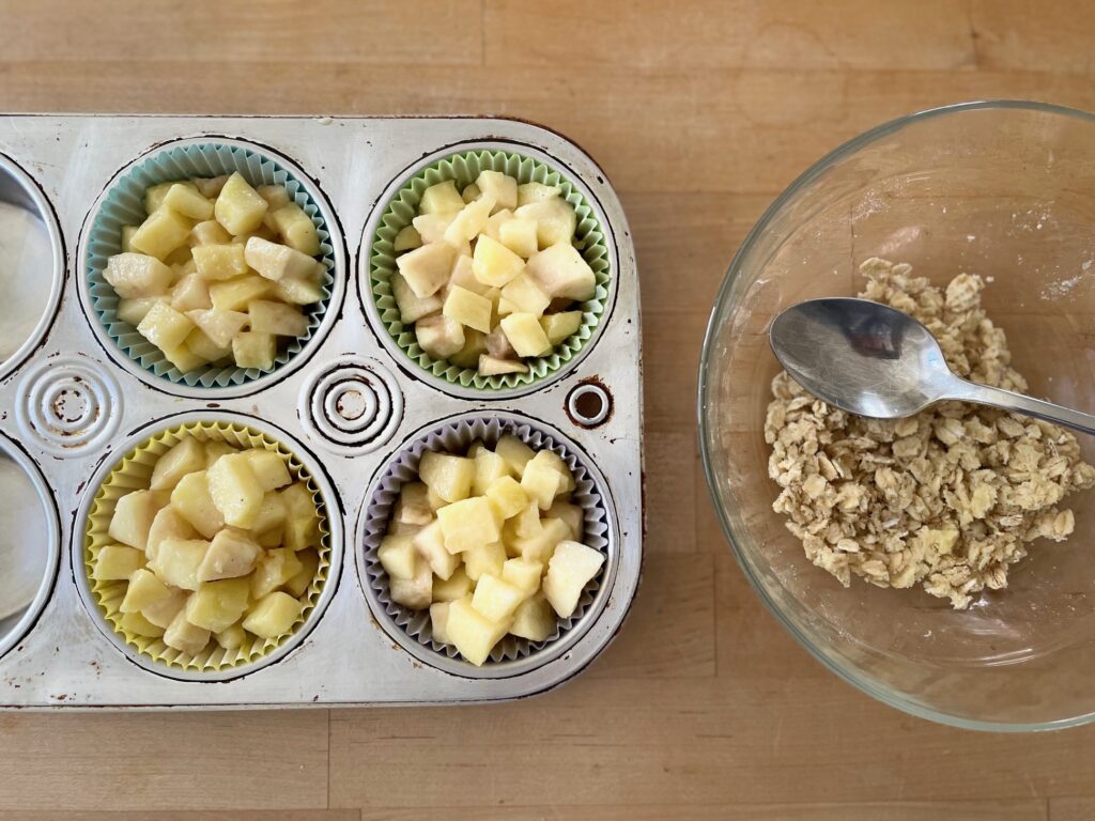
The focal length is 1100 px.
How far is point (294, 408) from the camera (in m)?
0.30
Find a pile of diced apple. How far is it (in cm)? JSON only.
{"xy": [489, 546], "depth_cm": 28.5}
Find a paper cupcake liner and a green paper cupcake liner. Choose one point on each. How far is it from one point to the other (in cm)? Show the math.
Paper cupcake liner: at (460, 444), depth ≈ 30.4 cm
Green paper cupcake liner: at (135, 215), depth ≈ 31.1 cm
Offset in the image plane ≈ 11.2 cm
Depth offset = 31.1 − 30.4 = 0.7 cm
Total distance = √(offset in the image plane² + depth offset²) = √(11.2² + 0.7²) = 11.2 cm
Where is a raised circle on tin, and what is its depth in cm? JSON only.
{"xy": [68, 404], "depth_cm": 29.9}
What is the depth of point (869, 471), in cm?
29.8
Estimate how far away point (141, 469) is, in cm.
30.5
